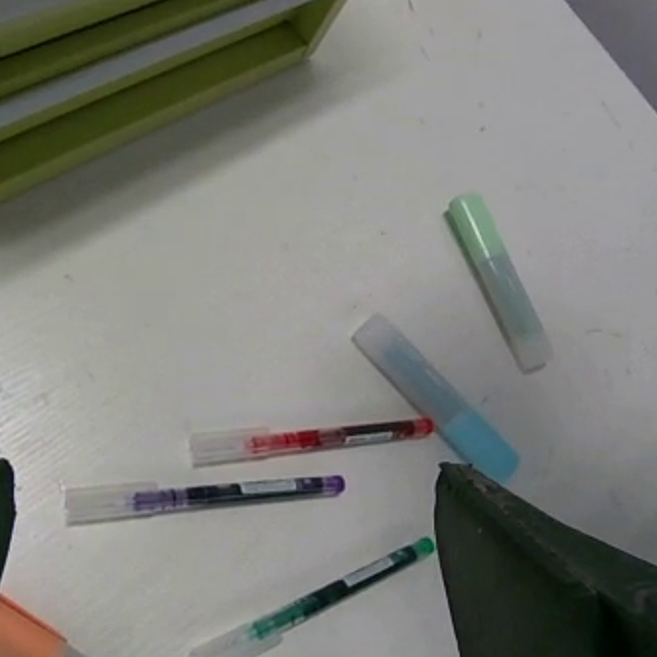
Current distance from fingertips to the pens at (223, 642)? A rough figure will do.
around 9 inches
What is the fingertip distance to the mint marker at (502, 281)? A rough figure will do.
around 15 inches
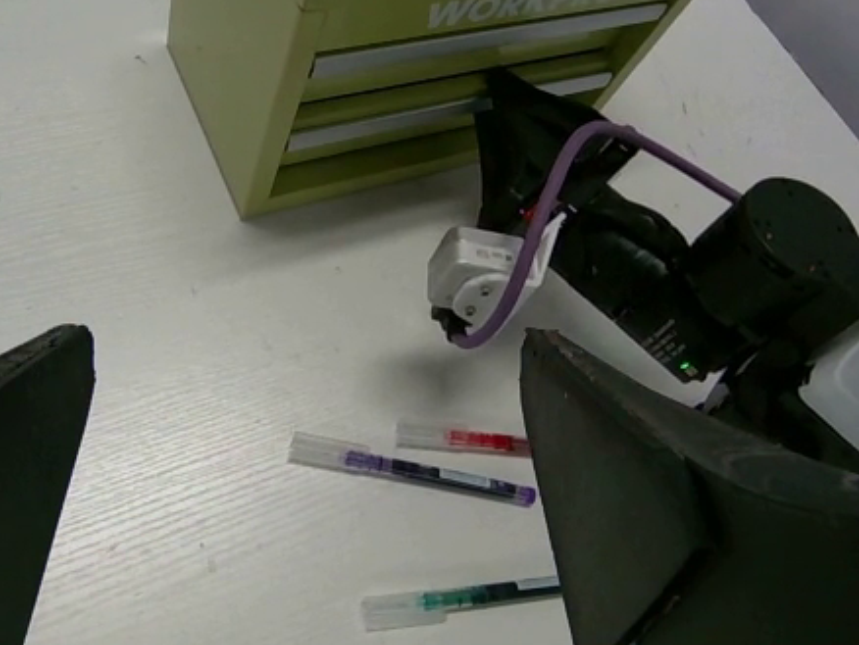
Current distance from fingertips to the pens at (395, 467)? A rough figure will do.
around 12 inches
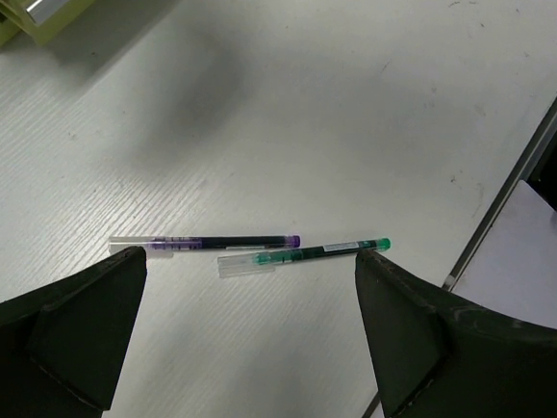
Current distance from fingertips to the dark pen at (207, 242)? A rough figure will do.
around 6 inches
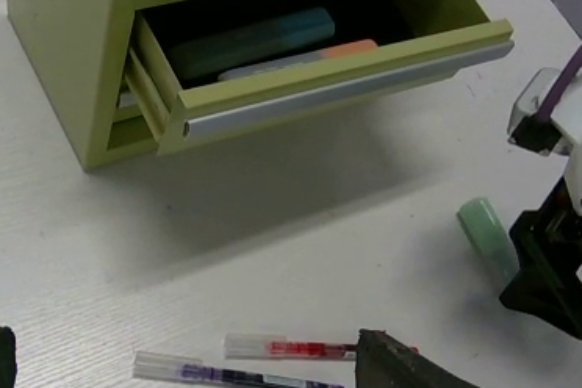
Current distance from fingertips to the light blue marker at (255, 46)? A rough figure will do.
around 11 inches
